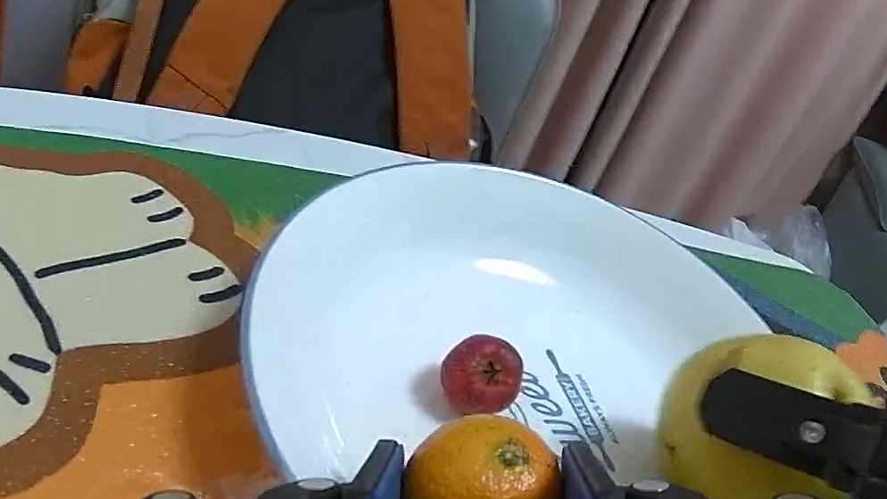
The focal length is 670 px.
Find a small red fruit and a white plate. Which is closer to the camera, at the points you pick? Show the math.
Small red fruit: at (480, 378), depth ≈ 20.6 cm
White plate: at (405, 261), depth ≈ 24.0 cm
Depths: 20.6 < 24.0
Answer: small red fruit
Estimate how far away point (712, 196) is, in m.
1.815
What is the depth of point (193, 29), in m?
0.451
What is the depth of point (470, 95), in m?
0.545
